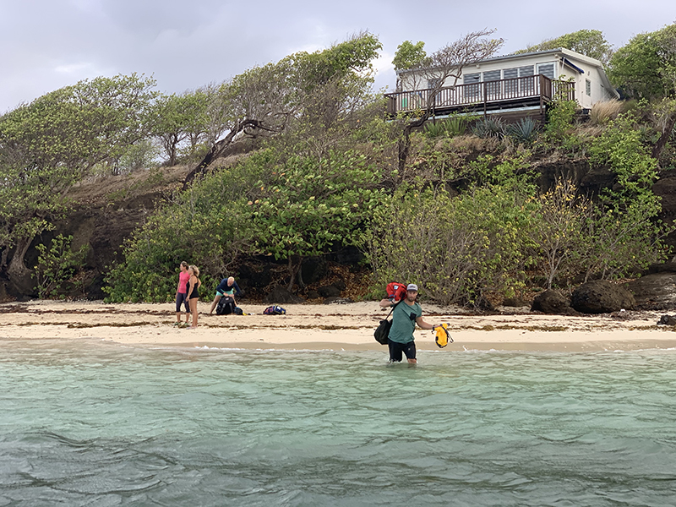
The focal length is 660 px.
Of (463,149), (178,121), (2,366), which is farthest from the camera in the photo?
(178,121)

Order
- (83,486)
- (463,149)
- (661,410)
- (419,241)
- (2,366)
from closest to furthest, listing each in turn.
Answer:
1. (83,486)
2. (661,410)
3. (2,366)
4. (419,241)
5. (463,149)

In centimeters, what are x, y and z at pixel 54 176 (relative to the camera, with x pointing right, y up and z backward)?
(-1220, 333, -2847)

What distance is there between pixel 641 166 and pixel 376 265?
9.95m

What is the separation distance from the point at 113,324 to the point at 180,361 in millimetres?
5348

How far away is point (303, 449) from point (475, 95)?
29.3 metres

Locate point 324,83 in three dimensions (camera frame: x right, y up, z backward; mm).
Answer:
(-715, 8726, -33906)

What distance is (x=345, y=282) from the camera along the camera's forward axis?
2416cm

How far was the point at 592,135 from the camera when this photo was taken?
26.6 meters

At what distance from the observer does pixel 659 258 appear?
20.8 m

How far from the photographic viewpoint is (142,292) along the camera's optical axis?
22516mm

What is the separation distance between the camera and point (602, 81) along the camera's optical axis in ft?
127

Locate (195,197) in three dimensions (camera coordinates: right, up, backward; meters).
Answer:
(-5.24, 2.07, -24.33)

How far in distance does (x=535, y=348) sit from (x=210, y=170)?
20.7m

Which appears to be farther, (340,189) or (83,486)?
(340,189)

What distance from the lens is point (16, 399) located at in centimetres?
929

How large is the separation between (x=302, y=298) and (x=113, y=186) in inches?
678

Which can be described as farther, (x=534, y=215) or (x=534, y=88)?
(x=534, y=88)

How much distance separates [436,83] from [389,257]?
13705 mm

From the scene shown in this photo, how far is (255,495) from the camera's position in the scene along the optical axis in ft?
19.1

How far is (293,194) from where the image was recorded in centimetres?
2314

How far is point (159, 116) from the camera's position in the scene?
32062 mm

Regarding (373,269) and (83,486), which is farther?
(373,269)
